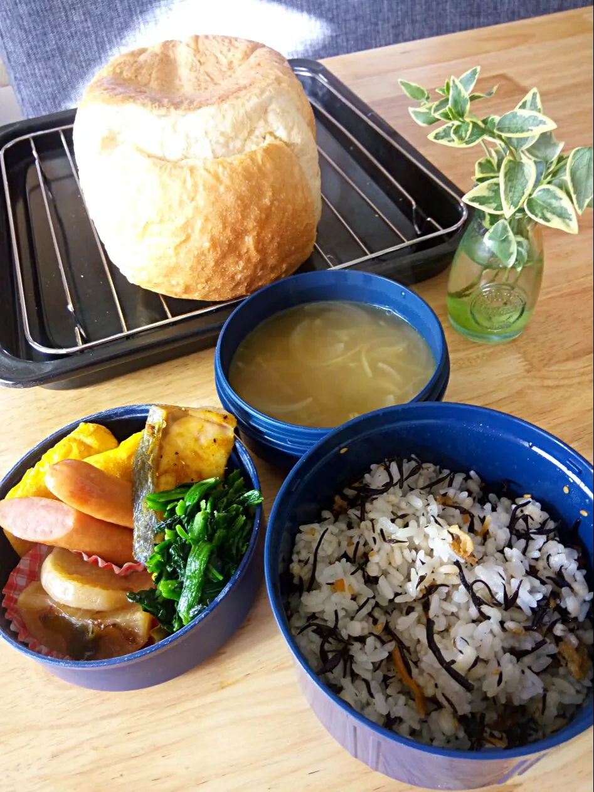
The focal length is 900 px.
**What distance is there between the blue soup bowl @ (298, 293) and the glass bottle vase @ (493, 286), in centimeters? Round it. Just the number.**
10

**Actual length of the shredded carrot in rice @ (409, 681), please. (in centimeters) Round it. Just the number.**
3

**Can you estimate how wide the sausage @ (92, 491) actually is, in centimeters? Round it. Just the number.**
2

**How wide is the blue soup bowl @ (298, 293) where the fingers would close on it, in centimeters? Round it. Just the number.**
11

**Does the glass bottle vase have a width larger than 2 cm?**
Yes.

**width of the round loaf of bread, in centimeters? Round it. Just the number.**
13

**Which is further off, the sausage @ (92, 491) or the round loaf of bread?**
round loaf of bread

